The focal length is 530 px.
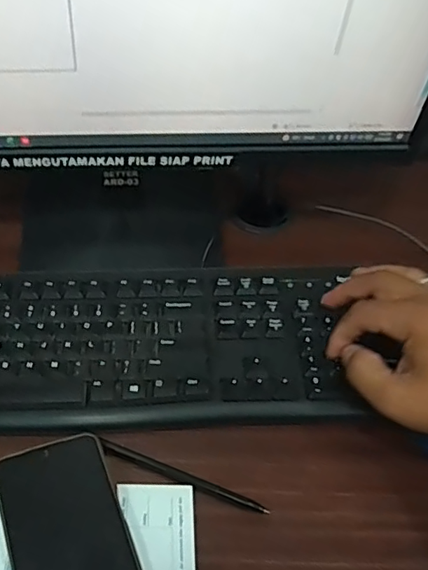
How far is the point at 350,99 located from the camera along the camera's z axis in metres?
0.474

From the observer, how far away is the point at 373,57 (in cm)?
45.4

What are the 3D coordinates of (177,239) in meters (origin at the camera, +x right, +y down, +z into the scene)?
(-0.036, -0.037, 0.500)

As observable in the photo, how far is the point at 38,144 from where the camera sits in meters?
0.458

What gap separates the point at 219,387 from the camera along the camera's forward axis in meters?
0.398

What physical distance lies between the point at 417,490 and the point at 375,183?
13.85 inches

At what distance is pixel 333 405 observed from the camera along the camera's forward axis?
394 mm

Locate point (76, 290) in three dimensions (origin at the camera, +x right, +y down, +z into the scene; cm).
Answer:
(-11.8, 0.7, 44.9)

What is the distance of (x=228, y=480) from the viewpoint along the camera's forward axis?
1.189 feet

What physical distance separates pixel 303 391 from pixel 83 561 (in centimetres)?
20.1

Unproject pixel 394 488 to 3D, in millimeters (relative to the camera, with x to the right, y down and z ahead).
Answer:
(124, 143, 367)

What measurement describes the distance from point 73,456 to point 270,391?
0.154 metres

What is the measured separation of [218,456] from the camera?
14.75 inches

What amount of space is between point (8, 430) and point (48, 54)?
0.274m

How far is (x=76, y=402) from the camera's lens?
377mm

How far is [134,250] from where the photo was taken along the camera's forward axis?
19.24 inches
